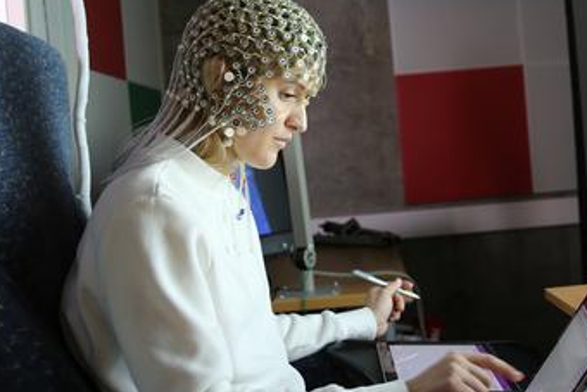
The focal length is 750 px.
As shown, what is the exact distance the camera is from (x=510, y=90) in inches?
150

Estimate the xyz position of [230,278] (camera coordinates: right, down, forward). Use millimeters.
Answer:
(-90, 118, 1096)

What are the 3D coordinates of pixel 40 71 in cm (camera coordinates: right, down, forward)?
(-37, -18, 110)

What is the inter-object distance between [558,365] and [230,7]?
2.32ft

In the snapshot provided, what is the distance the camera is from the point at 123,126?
10.5ft

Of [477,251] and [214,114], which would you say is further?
[477,251]

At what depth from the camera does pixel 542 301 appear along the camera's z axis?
394 cm

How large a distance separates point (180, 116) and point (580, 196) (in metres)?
2.40

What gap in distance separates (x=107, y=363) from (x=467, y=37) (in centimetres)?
317

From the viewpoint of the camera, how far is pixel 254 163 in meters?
1.14

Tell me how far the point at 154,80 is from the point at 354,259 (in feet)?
4.83

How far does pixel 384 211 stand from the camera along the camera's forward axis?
3.82m

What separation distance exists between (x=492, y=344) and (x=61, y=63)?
3.19 ft

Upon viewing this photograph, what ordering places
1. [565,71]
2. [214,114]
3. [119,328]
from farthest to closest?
[565,71]
[214,114]
[119,328]

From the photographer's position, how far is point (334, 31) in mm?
3778

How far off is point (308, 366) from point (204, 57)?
70 cm

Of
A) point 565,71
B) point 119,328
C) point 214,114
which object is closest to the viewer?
point 119,328

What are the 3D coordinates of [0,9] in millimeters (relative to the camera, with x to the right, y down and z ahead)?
(-817, -524, 2095)

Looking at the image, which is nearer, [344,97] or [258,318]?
[258,318]

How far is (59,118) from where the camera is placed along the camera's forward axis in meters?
1.16

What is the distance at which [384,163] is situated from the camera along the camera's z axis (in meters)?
3.84

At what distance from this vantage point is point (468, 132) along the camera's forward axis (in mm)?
3809
